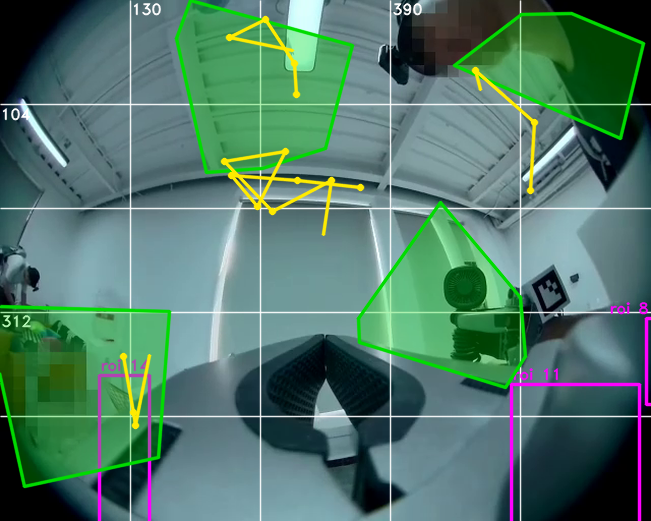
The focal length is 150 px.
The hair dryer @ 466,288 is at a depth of 0.6 ft.
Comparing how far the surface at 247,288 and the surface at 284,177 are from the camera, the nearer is the surface at 247,288.
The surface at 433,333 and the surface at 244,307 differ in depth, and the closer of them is the surface at 244,307.
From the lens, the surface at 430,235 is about 6.8 ft away.
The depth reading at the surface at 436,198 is 7.1 ft.
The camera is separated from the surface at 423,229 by 6.9 ft.
